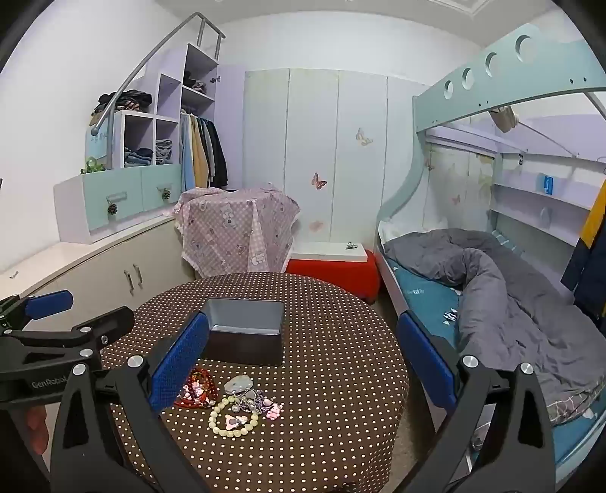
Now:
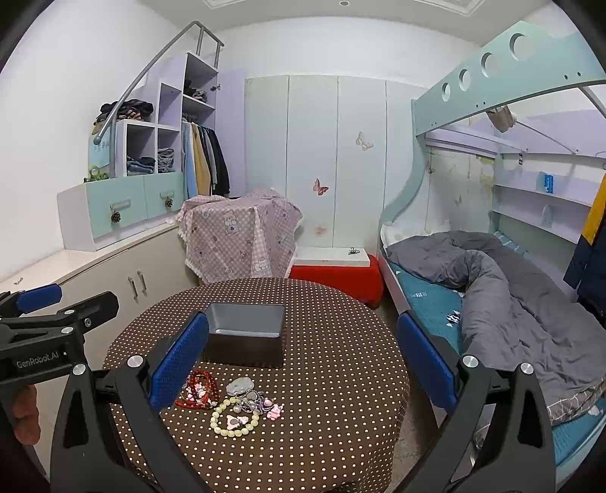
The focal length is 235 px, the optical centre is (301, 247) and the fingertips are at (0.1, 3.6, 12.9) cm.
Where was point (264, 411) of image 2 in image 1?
[263, 411]
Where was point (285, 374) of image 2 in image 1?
[285, 372]
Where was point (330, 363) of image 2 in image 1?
[330, 361]
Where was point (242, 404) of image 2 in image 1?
[240, 403]
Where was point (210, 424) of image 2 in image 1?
[209, 424]
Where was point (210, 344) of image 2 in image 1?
[210, 343]
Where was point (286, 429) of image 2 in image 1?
[286, 429]
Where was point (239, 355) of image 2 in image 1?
[238, 352]
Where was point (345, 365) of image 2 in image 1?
[345, 364]
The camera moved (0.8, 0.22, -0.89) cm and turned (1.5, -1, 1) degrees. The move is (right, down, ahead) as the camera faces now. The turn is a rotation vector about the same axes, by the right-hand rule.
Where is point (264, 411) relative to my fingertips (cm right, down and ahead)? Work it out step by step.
In image 1: (263, 411)
Lens distortion: too large to triangulate
Estimated depth ≈ 25.4 cm
Right of the camera ≈ -4.9 cm
Down from the camera ≈ 21.8 cm
Offset = (right, down, depth) - fingertips = (-4.9, 21.8, 25.4) - (0.1, 3.6, 12.9) = (-5.0, 18.2, 12.5) cm
If I closed now, would that point be between the fingertips? no
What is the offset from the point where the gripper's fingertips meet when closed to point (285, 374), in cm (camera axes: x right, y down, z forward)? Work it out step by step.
In image 1: (285, 372)
Lens distortion: too large to triangulate
Estimated depth ≈ 32.4 cm
Right of the camera ≈ -2.4 cm
Down from the camera ≈ 19.6 cm
Offset = (right, down, depth) - fingertips = (-2.4, 19.6, 32.4) - (0.1, 3.6, 12.9) = (-2.5, 16.0, 19.5) cm
If I closed now, would that point be between the fingertips? no
